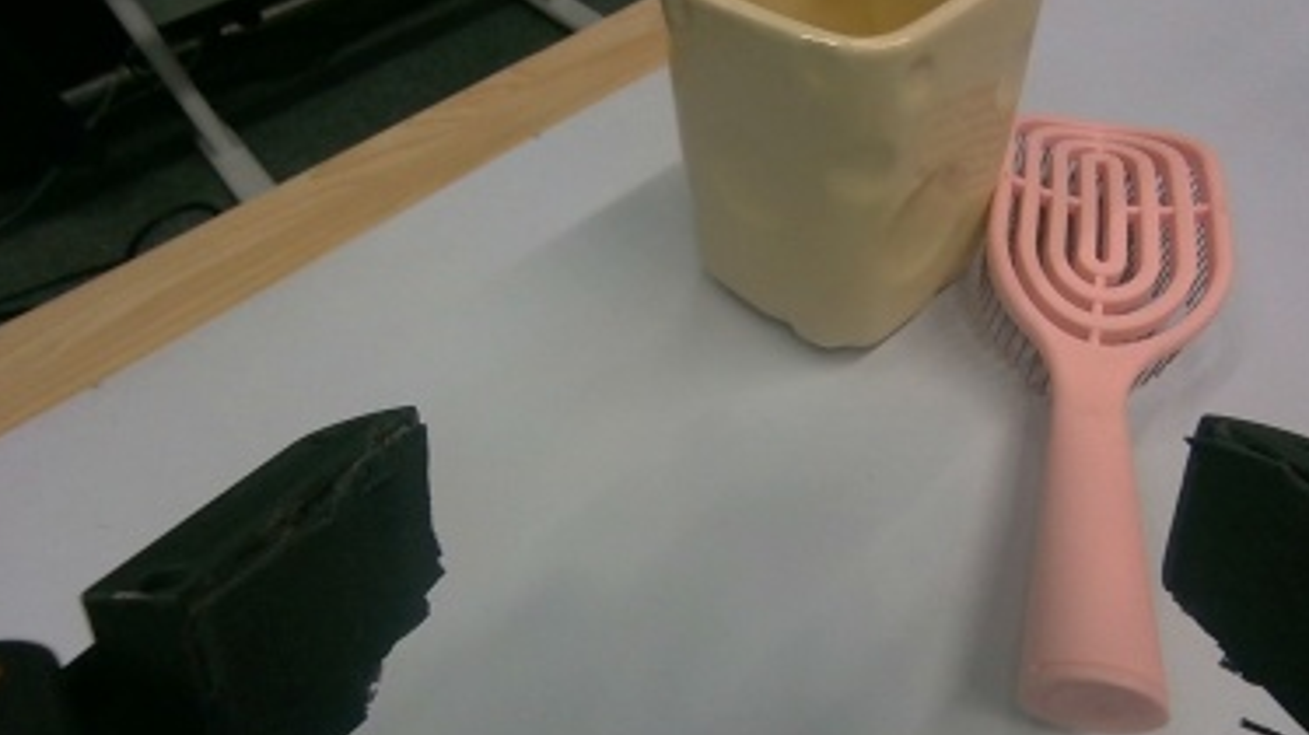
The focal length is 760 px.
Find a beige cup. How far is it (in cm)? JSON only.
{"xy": [848, 89], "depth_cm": 17.7}
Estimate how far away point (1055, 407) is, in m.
0.22
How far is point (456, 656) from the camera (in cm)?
20.7
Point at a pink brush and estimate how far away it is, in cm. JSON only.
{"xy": [1107, 246], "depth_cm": 23.9}
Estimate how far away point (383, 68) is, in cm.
164.2
